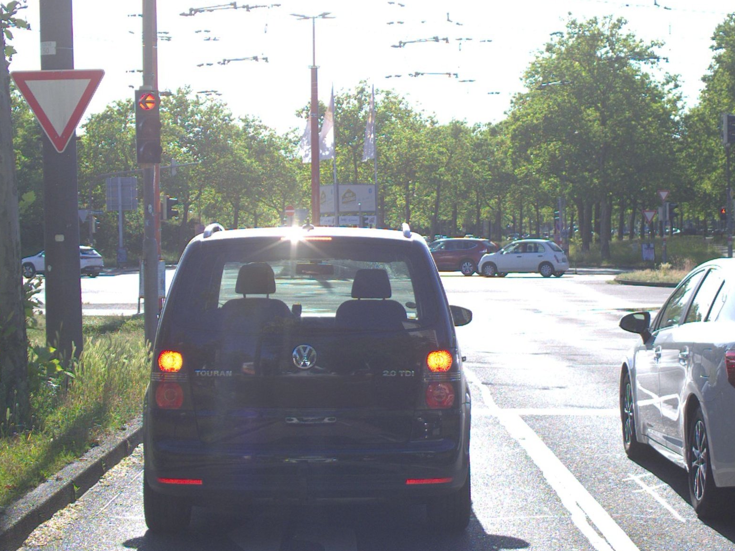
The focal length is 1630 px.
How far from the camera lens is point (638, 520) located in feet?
30.1

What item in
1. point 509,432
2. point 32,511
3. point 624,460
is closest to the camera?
point 32,511

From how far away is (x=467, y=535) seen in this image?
8160 mm

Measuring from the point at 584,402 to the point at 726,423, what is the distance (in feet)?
24.5

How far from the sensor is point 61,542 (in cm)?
842

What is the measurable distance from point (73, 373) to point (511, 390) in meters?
6.01

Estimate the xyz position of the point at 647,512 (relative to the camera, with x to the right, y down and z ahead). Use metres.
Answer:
(1.61, 1.35, 9.33)

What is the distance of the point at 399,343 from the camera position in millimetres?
8035

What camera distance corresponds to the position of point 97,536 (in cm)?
857

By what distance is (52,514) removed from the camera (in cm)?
868

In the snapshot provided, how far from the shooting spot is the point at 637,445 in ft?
38.9

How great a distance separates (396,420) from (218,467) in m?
0.91

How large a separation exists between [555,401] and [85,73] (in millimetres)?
5570

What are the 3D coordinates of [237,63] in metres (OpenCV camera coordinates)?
(-2.65, -4.28, 33.07)

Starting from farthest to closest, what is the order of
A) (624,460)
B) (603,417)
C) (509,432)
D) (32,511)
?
(603,417) → (509,432) → (624,460) → (32,511)

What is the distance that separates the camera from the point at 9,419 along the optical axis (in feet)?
38.6

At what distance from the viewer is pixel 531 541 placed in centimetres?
852

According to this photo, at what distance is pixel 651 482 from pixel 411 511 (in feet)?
9.68

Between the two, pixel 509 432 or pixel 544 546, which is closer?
pixel 544 546

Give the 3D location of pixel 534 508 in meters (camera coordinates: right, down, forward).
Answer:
(0.97, 1.35, 9.48)

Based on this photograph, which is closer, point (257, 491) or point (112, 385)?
point (257, 491)

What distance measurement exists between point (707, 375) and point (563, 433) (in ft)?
14.3
